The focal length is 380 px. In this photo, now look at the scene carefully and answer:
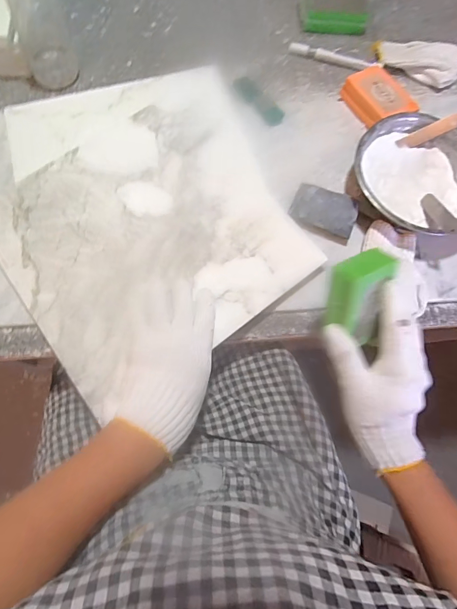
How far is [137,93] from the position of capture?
487mm

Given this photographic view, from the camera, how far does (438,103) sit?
0.545 metres

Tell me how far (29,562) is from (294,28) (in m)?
0.726

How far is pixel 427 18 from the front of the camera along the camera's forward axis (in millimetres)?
607

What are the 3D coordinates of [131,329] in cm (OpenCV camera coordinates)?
(-10.1, 2.4, 38.6)

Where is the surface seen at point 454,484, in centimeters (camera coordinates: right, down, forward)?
(63.5, 50.2, 116.9)

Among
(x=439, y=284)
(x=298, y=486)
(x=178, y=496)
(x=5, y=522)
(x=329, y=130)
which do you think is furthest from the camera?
(x=329, y=130)

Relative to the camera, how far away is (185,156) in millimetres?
454

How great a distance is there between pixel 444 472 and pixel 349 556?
113.2cm

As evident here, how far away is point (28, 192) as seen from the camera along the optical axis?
42.5 centimetres

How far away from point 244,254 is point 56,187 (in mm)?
240

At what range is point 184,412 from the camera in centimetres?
35.0

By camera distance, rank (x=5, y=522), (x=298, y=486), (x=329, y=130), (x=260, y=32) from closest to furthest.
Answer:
(x=5, y=522), (x=298, y=486), (x=329, y=130), (x=260, y=32)

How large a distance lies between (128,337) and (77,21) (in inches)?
20.34

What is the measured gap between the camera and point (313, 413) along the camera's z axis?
438mm

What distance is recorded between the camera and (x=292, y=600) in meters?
0.190

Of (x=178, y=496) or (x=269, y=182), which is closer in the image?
(x=178, y=496)

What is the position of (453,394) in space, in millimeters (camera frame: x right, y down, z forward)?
(654, 257, 1184)

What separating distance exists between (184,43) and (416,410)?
58.5 centimetres

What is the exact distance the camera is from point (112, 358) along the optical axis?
39.1 cm

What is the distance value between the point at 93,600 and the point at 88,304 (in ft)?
0.875

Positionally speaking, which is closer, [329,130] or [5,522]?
[5,522]

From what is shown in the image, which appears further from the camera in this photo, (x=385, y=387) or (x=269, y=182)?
(x=269, y=182)
